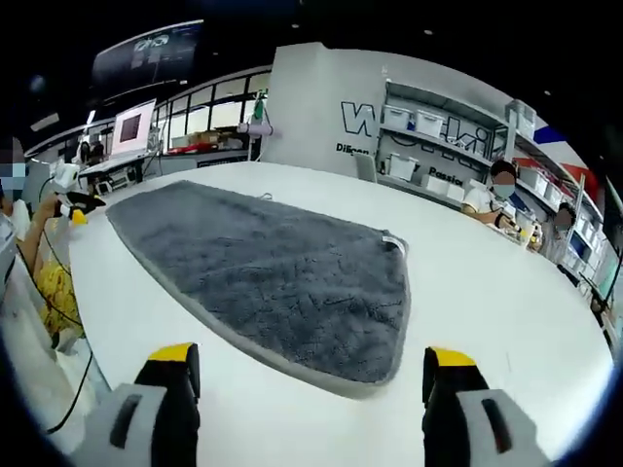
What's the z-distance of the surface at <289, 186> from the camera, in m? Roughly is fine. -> 0.7
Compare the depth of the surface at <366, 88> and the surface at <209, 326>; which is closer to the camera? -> surface at <209, 326>
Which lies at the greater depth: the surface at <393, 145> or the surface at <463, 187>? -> surface at <393, 145>
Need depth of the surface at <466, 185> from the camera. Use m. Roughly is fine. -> 1.7
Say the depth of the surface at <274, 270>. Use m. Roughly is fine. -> 0.2
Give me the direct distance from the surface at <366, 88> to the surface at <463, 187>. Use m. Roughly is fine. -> 1.7
